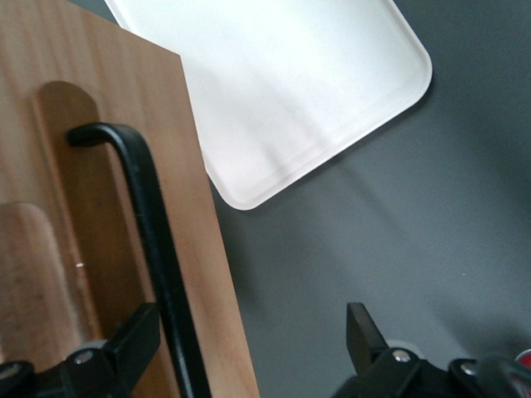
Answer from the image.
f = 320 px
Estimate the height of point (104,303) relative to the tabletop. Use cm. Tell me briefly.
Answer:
It's 27.0 cm up.
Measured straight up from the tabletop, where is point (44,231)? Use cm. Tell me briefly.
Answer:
Its height is 28.3 cm.
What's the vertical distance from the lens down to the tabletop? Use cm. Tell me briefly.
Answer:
It's 36.2 cm up.
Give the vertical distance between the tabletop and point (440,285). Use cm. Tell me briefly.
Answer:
Its height is 0.0 cm.
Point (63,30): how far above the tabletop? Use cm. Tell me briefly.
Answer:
Its height is 25.1 cm.
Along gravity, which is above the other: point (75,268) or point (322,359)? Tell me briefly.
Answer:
Point (75,268) is higher.
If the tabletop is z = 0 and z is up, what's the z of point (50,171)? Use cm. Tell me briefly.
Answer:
It's 27.6 cm up.
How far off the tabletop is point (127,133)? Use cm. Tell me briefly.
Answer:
It's 26.4 cm up.
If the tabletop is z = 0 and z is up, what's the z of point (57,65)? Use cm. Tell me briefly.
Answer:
It's 26.0 cm up.
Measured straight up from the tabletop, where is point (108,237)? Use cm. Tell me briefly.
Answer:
It's 25.9 cm up.
